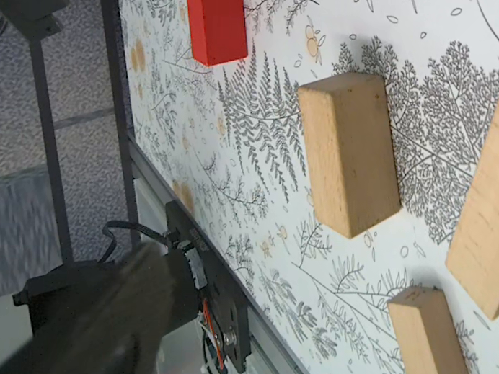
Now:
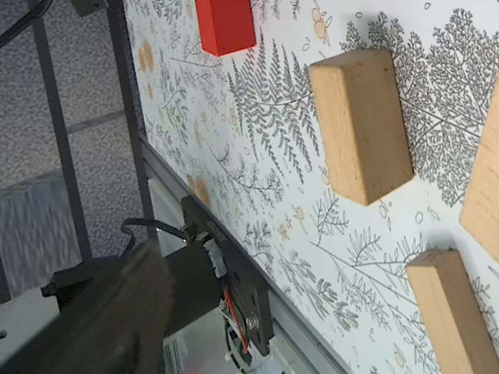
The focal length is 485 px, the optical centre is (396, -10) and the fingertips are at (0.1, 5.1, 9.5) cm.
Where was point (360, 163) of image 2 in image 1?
[346, 194]
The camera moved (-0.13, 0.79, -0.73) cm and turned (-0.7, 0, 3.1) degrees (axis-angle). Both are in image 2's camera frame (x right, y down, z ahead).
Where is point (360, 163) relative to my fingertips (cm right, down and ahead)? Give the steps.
In image 1: (346, 194)
Lens distortion: small
Corrected for the turn = (346, 194) rotated by (0.7, 0, -3.1) degrees = (357, 189)
Disparity in y = 189 - 163 = 26 px
Pixels from centre = 189 - (-10) = 199 px
Depth = (focal length × move down - pixels from centre × move ahead) / disparity = (485 × 0.79 - 199 × (-0.73)) / 26 = (383.15 - (-145.27)) / 26 = 528.42 / 26 = 20.3 cm
Right of the camera ≈ -1.5 cm
Down from the camera ≈ 6.8 cm
From the fingertips = (right, down, depth) - fingertips = (-1.5, 6.8, 20.3) - (0.1, 5.1, 9.5) = (-1.6, 1.7, 10.8) cm
Between the fingers? no
